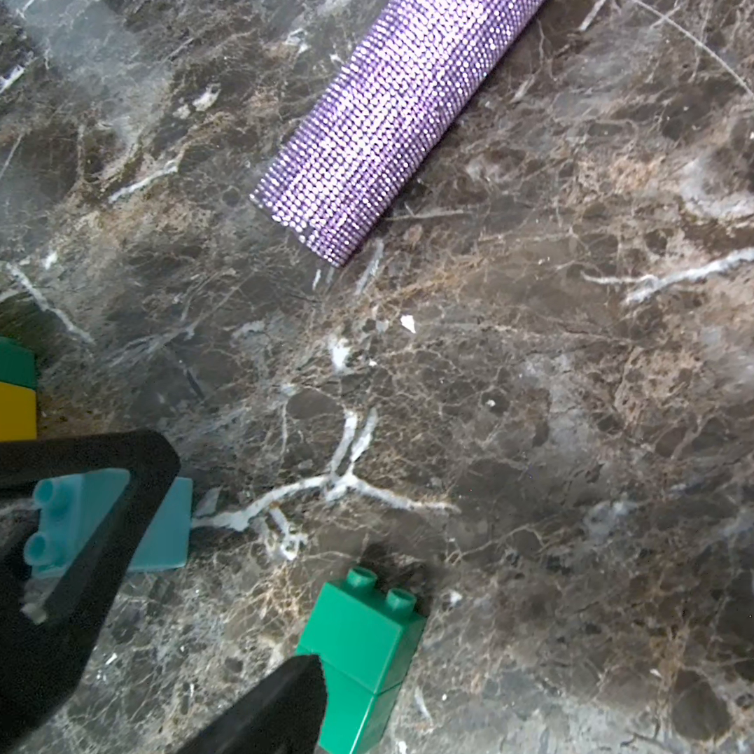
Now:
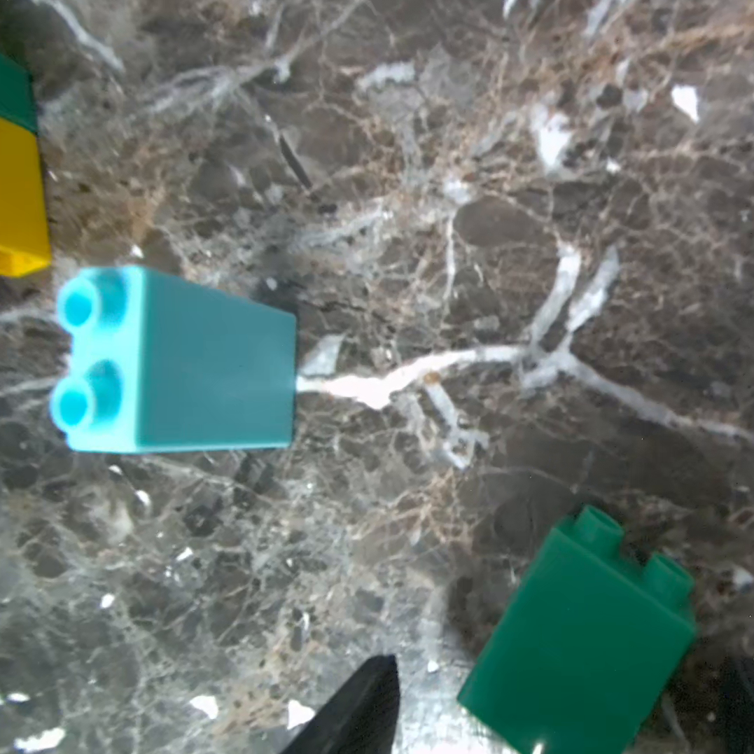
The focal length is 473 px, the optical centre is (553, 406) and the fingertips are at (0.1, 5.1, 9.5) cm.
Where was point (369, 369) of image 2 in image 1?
[236, 505]
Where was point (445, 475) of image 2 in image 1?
[281, 566]
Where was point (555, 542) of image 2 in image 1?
[326, 591]
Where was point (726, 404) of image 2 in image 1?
[439, 490]
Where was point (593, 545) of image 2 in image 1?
[354, 590]
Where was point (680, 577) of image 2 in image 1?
[406, 600]
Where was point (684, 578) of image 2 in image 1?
[409, 601]
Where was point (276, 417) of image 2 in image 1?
[177, 547]
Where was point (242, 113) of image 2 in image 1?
[165, 360]
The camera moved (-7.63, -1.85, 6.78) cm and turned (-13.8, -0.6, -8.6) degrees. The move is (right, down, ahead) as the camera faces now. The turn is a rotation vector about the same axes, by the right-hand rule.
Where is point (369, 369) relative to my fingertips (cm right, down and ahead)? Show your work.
Match in image 1: (236, 505)
Lens distortion: small
Corrected for the turn = (236, 505) rotated by (13.8, 0.6, 8.6) degrees = (243, 343)
Shift in x = 243 - 369 = -126 px
Pixels from centre = 243 - 553 = -310 px
Depth = (focal length * move right - pixels from centre * move ahead) / shift = (473 * (-7.63) - (-310) * 6.78) / (-126) = (-3608.99 - (-2101.8)) / (-126) = -1507.19 / (-126) = 12.0 cm
Right of the camera = (x - centre x) * depth / focal length = (369 - 553) * 12.0 / 473 = -4.7 cm
Down from the camera = (y - centre y) * depth / focal length = (369 - 406) * 12.0 / 473 = -0.9 cm
From the fingertips = (right, down, depth) - fingertips = (-4.7, -0.9, 12.0) - (0.1, 5.1, 9.5) = (-4.8, -6.0, 2.5) cm
Would closing now pinch that exact spot? no
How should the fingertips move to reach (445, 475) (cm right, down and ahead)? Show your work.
Match in image 1: (281, 566)
Lens distortion: small
Corrected for the turn = (281, 566) rotated by (13.8, 0.6, 8.6) degrees = (287, 407)
Shift in x = 287 - 445 = -158 px
Pixels from centre = 287 - 553 = -266 px
Depth = (focal length * move right - pixels from centre * move ahead) / shift = (473 * (-7.63) - (-266) * 6.78) / (-158) = (-3608.99 - (-1803.48)) / (-158) = -1805.51 / (-158) = 11.4 cm
Right of the camera ~ -2.6 cm
Down from the camera ~ 1.5 cm
From the fingertips = (right, down, depth) - fingertips = (-2.6, 1.5, 11.4) - (0.1, 5.1, 9.5) = (-2.7, -3.6, 1.9) cm
Would closing now pinch that exact spot? no
